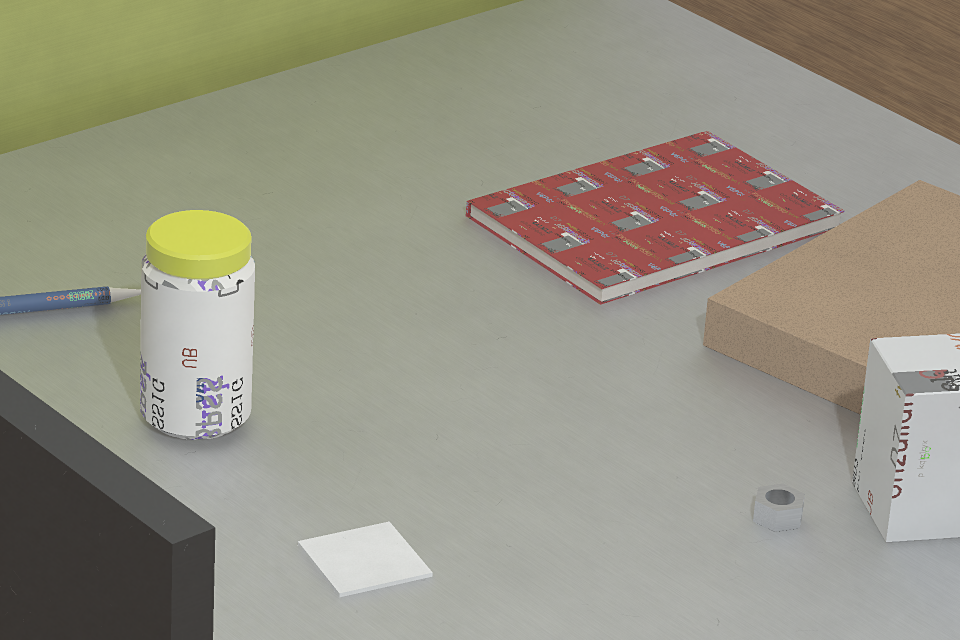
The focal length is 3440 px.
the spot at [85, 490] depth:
132 cm
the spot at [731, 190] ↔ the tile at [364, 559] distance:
49 cm
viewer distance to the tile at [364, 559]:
182 cm
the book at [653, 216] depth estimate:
217 cm
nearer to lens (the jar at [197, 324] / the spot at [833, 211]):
the jar at [197, 324]
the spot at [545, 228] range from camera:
214 cm
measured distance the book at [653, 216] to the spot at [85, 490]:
89 cm
